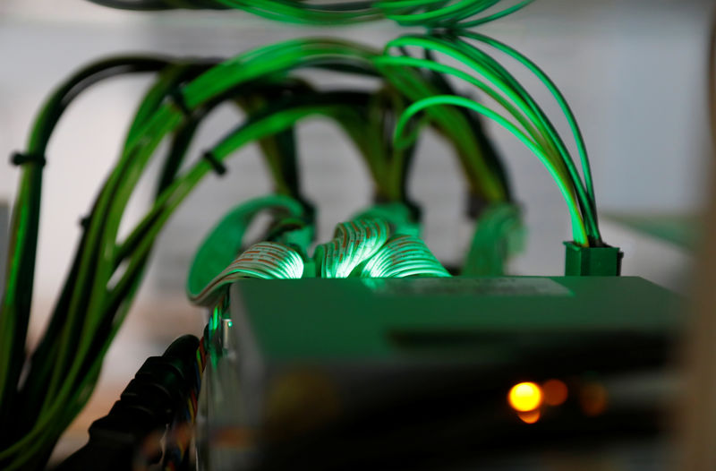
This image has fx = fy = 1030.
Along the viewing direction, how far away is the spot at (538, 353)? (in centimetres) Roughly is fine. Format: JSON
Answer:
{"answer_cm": 27}
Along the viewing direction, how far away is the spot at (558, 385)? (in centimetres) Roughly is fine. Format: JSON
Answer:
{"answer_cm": 27}
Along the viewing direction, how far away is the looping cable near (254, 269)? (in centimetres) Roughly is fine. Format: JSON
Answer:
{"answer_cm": 35}
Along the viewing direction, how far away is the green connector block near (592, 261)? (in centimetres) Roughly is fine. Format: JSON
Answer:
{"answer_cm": 37}
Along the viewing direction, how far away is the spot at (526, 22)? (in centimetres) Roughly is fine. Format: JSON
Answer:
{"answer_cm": 52}
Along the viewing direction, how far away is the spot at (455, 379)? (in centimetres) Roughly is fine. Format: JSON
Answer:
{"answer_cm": 27}
